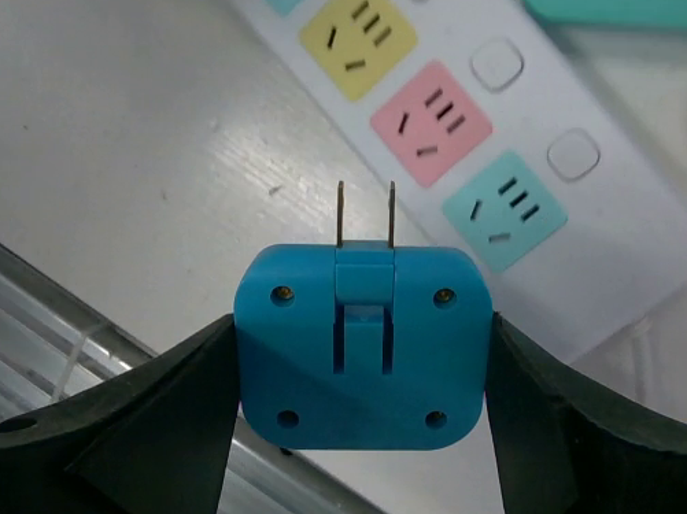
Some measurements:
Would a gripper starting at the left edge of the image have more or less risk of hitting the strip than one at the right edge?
less
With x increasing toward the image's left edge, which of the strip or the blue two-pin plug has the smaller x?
the strip
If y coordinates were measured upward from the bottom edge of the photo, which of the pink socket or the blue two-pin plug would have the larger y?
the pink socket
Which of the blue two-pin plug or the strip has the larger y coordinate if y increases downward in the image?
the blue two-pin plug
